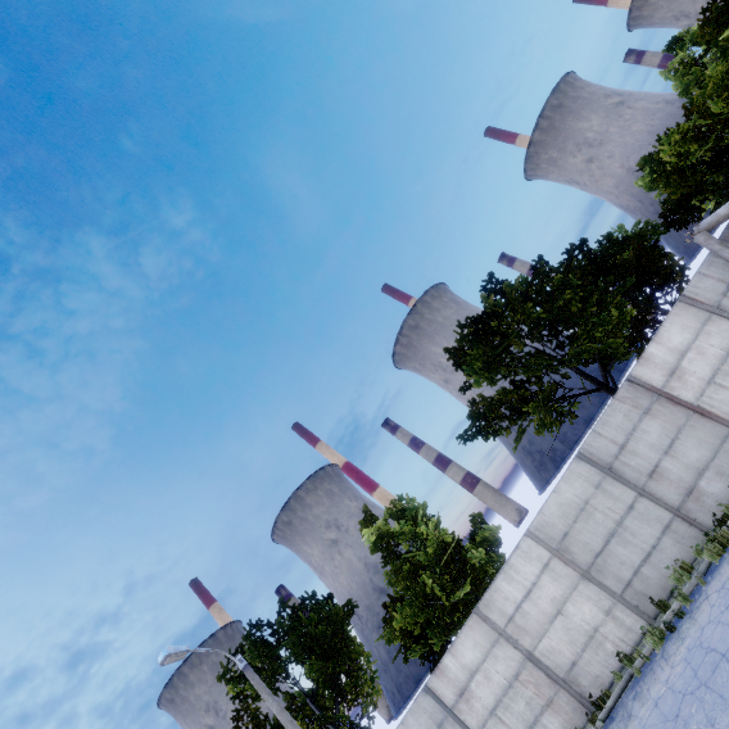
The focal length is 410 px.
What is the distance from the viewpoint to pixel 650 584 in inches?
452

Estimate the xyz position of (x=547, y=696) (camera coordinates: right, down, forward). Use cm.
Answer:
(521, 945, 1168)

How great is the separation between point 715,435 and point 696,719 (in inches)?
285

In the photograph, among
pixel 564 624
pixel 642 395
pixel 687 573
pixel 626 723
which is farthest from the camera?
pixel 642 395

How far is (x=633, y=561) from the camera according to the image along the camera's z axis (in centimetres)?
1175

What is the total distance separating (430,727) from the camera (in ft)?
40.9

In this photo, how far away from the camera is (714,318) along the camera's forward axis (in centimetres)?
1256

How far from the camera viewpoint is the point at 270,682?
17212 mm

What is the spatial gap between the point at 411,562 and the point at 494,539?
11.0ft

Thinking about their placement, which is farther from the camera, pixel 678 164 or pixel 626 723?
pixel 678 164

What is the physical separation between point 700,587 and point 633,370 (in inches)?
236

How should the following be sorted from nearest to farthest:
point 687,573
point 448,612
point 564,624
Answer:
point 687,573, point 564,624, point 448,612

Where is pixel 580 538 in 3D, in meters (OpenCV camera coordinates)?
(6.45, 5.19, 12.32)

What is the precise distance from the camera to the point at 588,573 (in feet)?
39.5

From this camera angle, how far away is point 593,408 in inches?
2873

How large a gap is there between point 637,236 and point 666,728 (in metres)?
17.5

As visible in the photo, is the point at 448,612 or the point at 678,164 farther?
the point at 678,164

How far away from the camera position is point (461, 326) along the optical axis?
17.0 metres

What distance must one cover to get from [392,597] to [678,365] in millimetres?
15805

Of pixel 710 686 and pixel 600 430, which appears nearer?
pixel 710 686

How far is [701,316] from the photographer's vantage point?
12703 millimetres

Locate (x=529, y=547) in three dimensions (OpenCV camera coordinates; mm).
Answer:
(5097, 5654, 12719)

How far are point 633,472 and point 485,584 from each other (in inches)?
254
